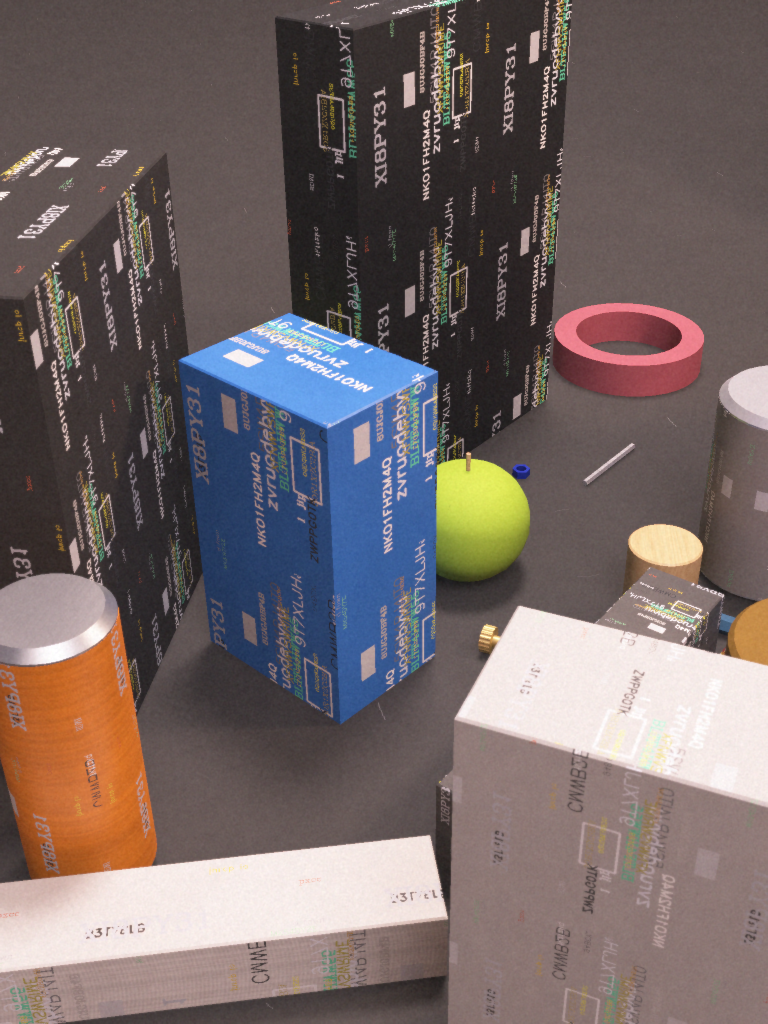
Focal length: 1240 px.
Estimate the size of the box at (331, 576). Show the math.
Real size ≈ 19.2 cm
Edge pixels: (302, 318), (348, 718)
Apparent size = √((348 - 302)² + (718 - 318)²) = 403 px
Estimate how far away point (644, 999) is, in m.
0.352
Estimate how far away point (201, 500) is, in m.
0.597
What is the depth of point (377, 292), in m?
0.672
